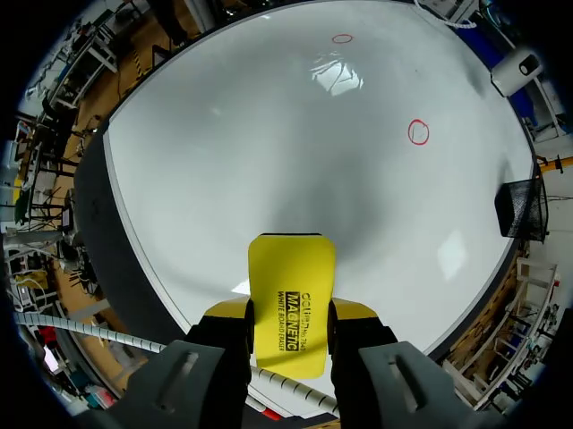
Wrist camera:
Tell me the distance from the viewpoint to the surface at x=421, y=89.
About 16.3 centimeters

camera to the yellow eraser @ x=291, y=269 distance pls
About 9.1 centimeters

Order the surface at x=226, y=164 and the surface at x=287, y=348 by distance to the camera: which is closest?
The surface at x=287, y=348

The surface at x=326, y=74 to the surface at x=219, y=176, how far?
About 16.4 centimeters

Could you estimate how far the surface at x=219, y=176 is from the camera?
About 16.9 centimeters

please estimate depth for the surface at x=412, y=313
About 16.4 centimeters

So how far away from us is the surface at x=164, y=108 in this picture?
About 17.1 centimeters

Find the real distance, not the image one, between the surface at x=421, y=89 and the yellow eraser @ x=291, y=269.
About 27.4 centimeters

